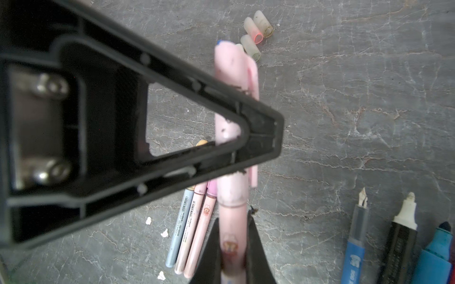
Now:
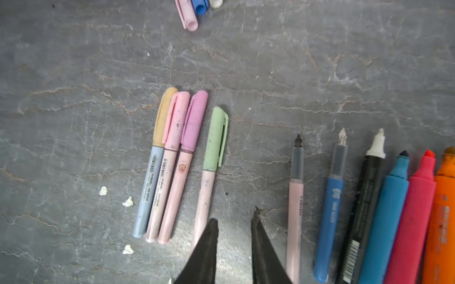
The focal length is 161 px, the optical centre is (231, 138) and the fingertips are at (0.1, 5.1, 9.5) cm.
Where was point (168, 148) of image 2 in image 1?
[196, 192]
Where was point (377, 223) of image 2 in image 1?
out of view
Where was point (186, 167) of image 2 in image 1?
[210, 211]
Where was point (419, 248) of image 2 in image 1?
out of view
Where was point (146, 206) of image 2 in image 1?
[177, 240]
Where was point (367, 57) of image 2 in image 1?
[393, 110]
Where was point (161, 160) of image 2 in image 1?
[190, 202]
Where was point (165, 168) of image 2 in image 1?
[193, 210]
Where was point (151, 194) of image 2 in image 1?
[181, 230]
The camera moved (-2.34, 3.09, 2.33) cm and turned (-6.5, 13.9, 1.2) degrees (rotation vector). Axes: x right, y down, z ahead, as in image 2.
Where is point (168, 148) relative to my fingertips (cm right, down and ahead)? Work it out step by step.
In image 1: (196, 192)
Lens distortion: small, but non-square pixels can throw off triangulation
Estimated depth ~ 15.6 cm
Right of the camera = (x - centre x) * depth / focal length = (168 - 231) * 15.6 / 161 = -6.1 cm
Down from the camera = (y - centre y) * depth / focal length = (148 - 138) * 15.6 / 161 = 1.0 cm
Offset = (right, down, depth) - fingertips = (-6.1, 1.0, 15.6) - (0.1, 5.1, 9.5) = (-6.2, -4.1, 6.1) cm
Between the fingers? no
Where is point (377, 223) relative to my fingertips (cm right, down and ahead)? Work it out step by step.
In image 1: out of view, so can't triangulate
Estimated depth ~ 13.2 cm
Right of the camera ~ 12.1 cm
Down from the camera ~ 6.6 cm
Offset = (right, down, depth) - fingertips = (12.1, 6.6, 13.2) - (0.1, 5.1, 9.5) = (12.0, 1.5, 3.7) cm
Between the fingers? no
